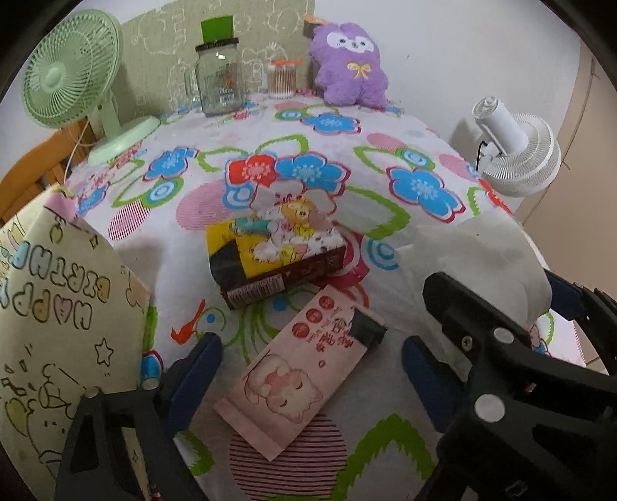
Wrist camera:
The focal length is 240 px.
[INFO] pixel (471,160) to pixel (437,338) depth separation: 51.3 cm
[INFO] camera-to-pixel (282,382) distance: 10.1 cm
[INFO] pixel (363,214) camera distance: 17.7 cm
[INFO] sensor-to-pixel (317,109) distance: 32.0 cm
